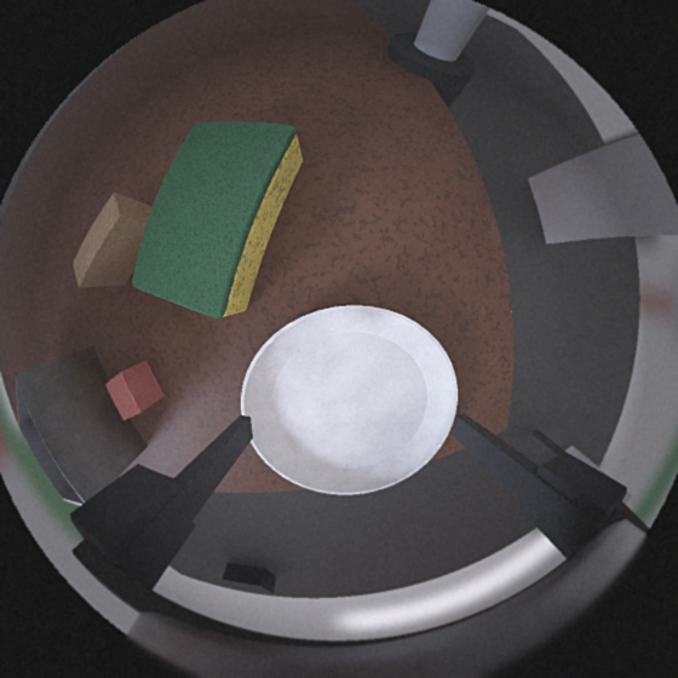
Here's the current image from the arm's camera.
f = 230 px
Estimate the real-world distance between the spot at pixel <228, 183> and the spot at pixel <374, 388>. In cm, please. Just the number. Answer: 14.8
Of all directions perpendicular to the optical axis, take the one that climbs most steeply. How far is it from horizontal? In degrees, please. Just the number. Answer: 12
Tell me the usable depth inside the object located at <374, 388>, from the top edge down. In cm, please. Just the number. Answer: 1.4
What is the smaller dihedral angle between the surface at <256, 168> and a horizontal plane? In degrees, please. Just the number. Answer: 0
